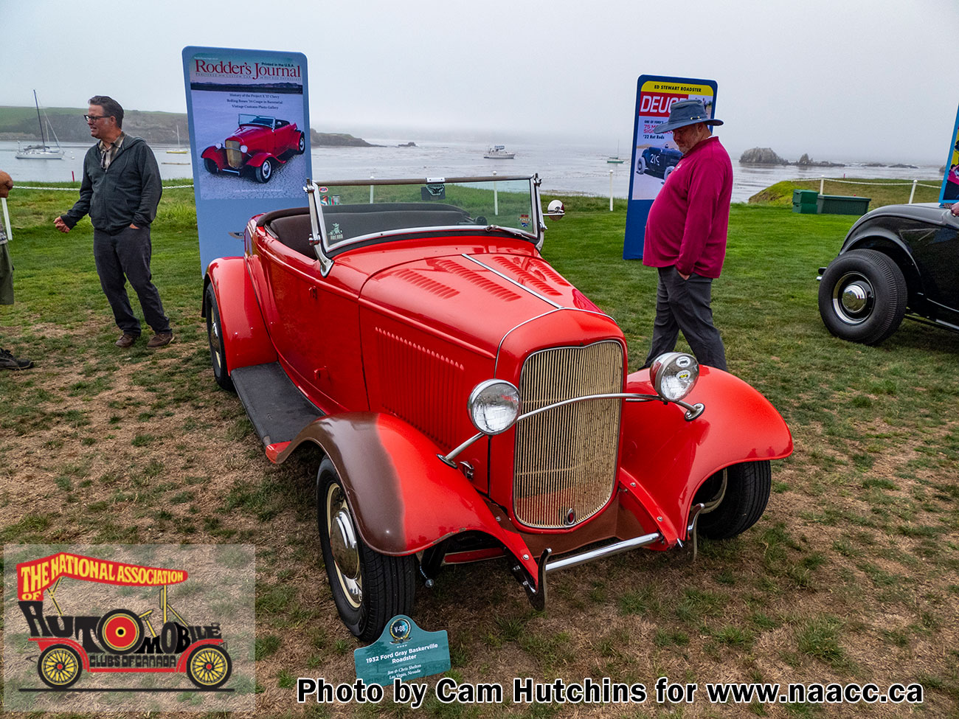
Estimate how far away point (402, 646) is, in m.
2.299
